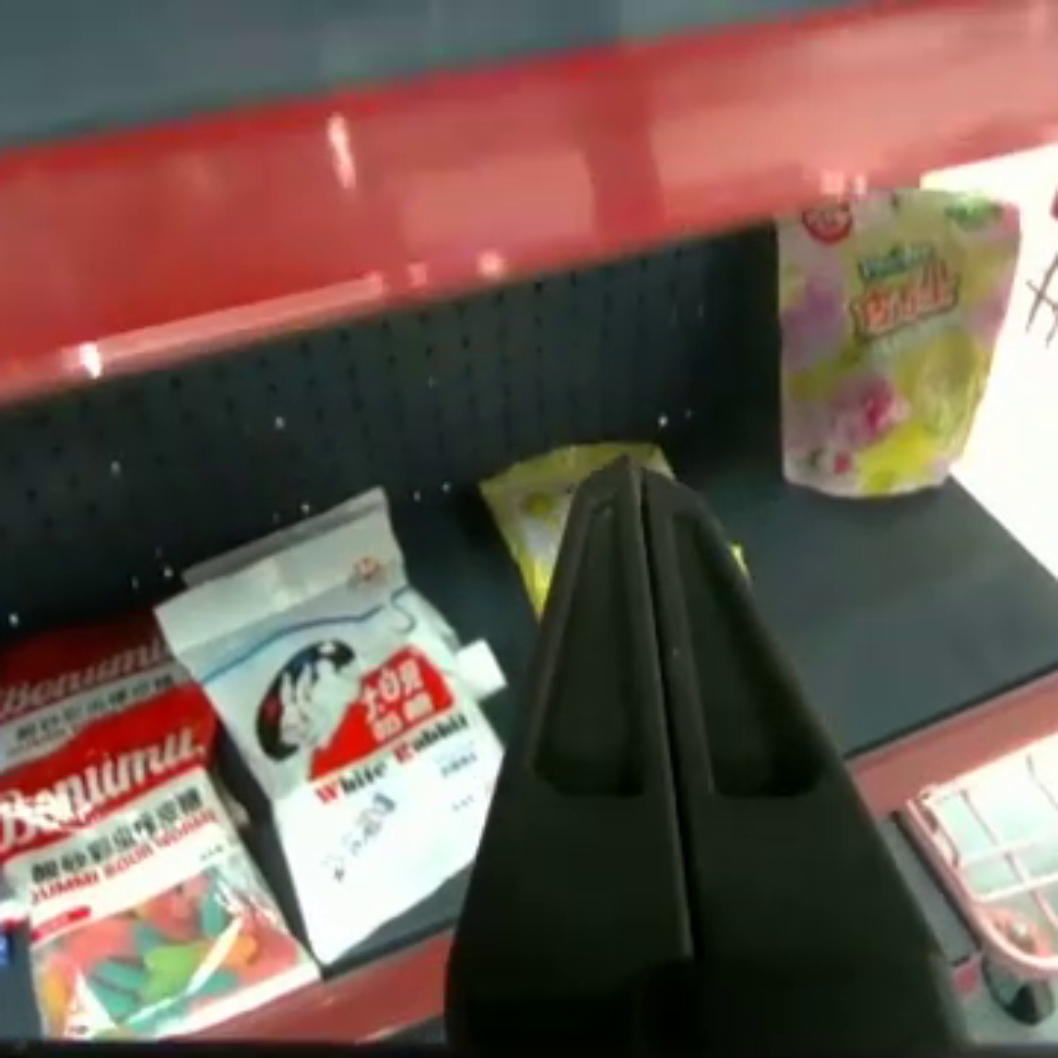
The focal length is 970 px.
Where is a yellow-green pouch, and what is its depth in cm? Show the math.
Position in the image: (891, 324)
Opposite edges: (780, 343), (997, 343)
Size in pixels = 997 - 780 = 217 px
Physical size ~ 15.2 cm
Depth = focal length * physical size / size in pixels = 970 * 15.2 / 217 = 67.9 cm
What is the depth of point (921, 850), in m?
0.90
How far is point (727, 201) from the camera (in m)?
0.22
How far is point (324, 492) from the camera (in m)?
0.64
